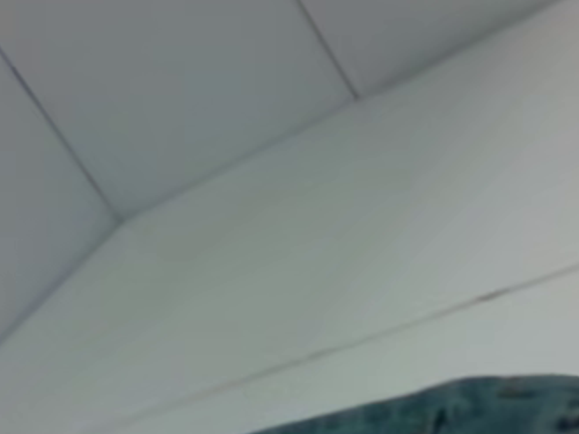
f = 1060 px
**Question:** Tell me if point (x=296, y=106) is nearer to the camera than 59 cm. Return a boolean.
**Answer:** false

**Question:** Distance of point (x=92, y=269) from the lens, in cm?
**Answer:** Maybe 125.4 cm.

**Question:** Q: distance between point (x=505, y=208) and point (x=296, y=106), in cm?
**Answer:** Close to 58.7 cm.

